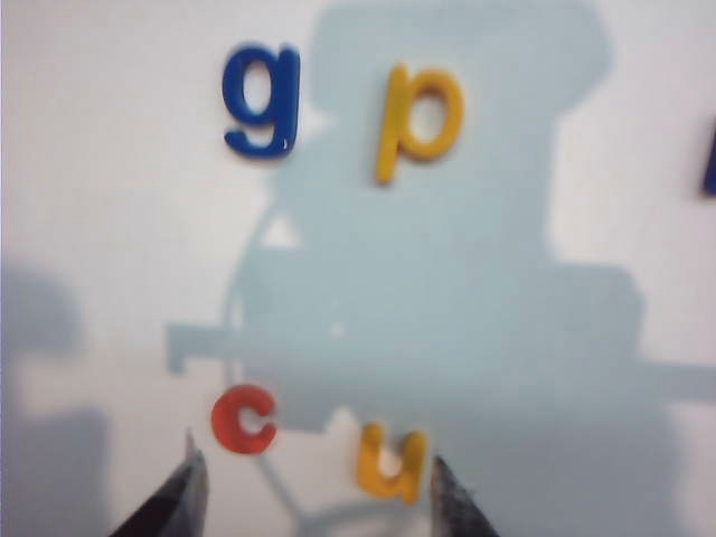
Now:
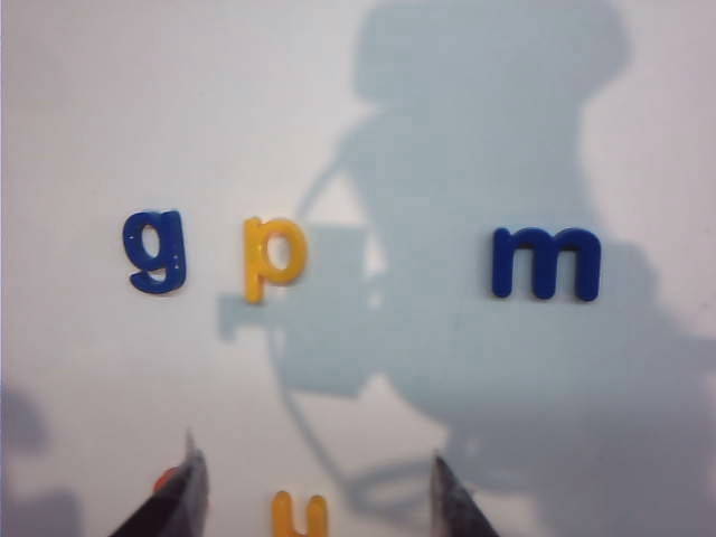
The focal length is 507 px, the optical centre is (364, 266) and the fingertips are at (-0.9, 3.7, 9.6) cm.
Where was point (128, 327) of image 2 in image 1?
[209, 202]
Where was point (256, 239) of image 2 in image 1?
[402, 94]
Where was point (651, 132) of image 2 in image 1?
out of view
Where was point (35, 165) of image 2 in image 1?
out of view
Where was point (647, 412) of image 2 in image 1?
out of view
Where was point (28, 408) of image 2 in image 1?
[54, 300]
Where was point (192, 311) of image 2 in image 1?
[298, 188]
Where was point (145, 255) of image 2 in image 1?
[247, 107]
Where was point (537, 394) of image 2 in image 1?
out of view
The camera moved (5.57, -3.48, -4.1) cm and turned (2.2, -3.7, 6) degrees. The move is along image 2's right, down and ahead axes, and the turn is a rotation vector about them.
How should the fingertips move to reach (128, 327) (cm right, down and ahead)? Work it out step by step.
In image 1: (209, 202)
Lens distortion: small
Corrected for the turn = (209, 202) rotated by (-2.2, 3.7, -6) degrees = (240, 237)
Shift in x = 240 - 128 = 112 px
Pixels from centre = 240 - 364 = -124 px
Depth = (focal length * move right - pixels from centre * move ahead) / shift = (507 * 5.57 - (-124) * (-4.1)) / 112 = (2823.99 - 508.4) / 112 = 2315.59 / 112 = 20.7 cm
Right of the camera = (x - centre x) * depth / focal length = (128 - 364) * 20.7 / 507 = -9.6 cm
Down from the camera = (y - centre y) * depth / focal length = (327 - 266) * 20.7 / 507 = 2.5 cm
Offset = (right, down, depth) - fingertips = (-9.6, 2.5, 20.7) - (-0.9, 3.7, 9.6) = (-8.7, -1.2, 11.1) cm
Is that point where the fingertips would close? no
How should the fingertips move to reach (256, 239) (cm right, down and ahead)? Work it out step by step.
In image 1: (402, 94)
Lens distortion: small
Corrected for the turn = (402, 94) rotated by (-2.2, 3.7, -6) degrees = (417, 110)
Shift in x = 417 - 256 = 161 px
Pixels from centre = 417 - 364 = 53 px
Depth = (focal length * move right - pixels from centre * move ahead) / shift = (507 * 5.57 - 53 * (-4.1)) / 161 = (2823.99 - (-217.3)) / 161 = 3041.29 / 161 = 18.9 cm
Right of the camera = (x - centre x) * depth / focal length = (256 - 364) * 18.9 / 507 = -4.0 cm
Down from the camera = (y - centre y) * depth / focal length = (239 - 266) * 18.9 / 507 = -1.0 cm
Offset = (right, down, depth) - fingertips = (-4.0, -1.0, 18.9) - (-0.9, 3.7, 9.6) = (-3.1, -4.7, 9.3) cm
Is that point where the fingertips would close? no
